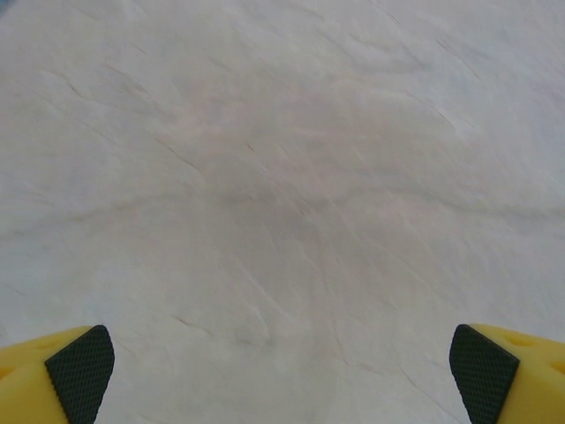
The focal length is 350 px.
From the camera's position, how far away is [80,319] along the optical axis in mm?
203

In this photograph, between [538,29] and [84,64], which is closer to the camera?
[84,64]

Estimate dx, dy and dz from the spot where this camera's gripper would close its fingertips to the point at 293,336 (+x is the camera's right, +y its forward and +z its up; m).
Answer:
(0.009, 0.115, -0.039)

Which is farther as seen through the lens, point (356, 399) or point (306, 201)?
point (306, 201)

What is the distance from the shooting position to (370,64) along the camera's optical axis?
279 mm

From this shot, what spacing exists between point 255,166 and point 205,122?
0.167ft

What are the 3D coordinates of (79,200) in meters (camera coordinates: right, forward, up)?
(-0.131, 0.227, 0.009)

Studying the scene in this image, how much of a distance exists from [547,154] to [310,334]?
0.227 m

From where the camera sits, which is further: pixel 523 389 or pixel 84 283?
pixel 84 283

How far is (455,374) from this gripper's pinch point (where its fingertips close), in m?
0.048

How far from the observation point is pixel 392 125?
0.261 meters

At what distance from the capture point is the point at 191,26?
28.1 centimetres

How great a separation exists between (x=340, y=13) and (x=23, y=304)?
1.043 ft

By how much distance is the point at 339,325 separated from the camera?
0.694 feet

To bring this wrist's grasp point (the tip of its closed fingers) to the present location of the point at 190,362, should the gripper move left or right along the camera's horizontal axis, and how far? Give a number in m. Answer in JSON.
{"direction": "left", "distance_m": 0.051}

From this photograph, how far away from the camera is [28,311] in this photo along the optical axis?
203 millimetres

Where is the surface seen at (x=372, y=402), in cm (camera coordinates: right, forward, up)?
(5.5, 19.9, -10.9)

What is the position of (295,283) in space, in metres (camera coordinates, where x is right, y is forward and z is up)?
(0.011, 0.218, -0.044)

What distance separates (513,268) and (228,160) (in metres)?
0.207

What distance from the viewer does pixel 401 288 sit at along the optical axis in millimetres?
221

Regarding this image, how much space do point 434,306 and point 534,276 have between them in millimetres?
75

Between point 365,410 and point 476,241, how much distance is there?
0.132m

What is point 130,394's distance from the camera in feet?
0.629

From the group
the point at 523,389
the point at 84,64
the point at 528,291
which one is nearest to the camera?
the point at 523,389

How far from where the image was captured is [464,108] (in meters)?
0.271

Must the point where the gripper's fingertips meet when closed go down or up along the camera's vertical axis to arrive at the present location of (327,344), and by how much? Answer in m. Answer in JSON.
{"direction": "down", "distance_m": 0.043}

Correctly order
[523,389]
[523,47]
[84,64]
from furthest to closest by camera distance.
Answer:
[523,47]
[84,64]
[523,389]
